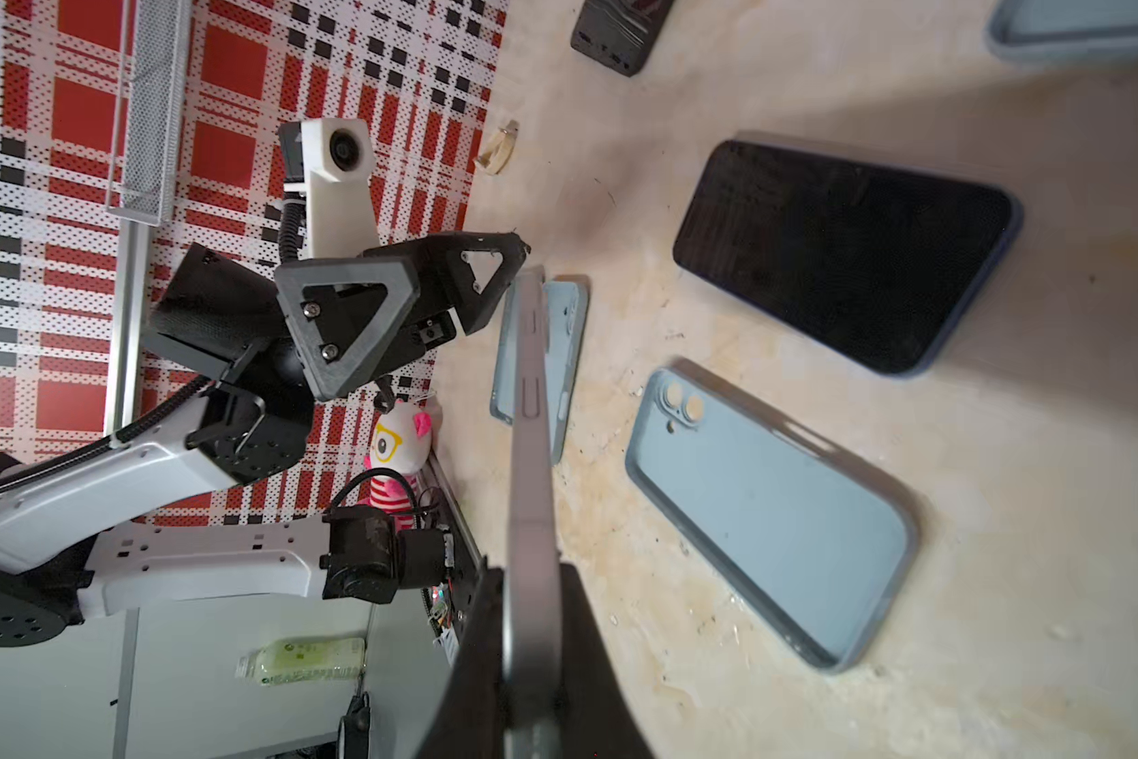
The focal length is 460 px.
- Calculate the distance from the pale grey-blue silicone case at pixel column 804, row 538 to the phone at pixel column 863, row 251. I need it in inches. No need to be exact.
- 5in.
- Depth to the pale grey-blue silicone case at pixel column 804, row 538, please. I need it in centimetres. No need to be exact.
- 20cm.
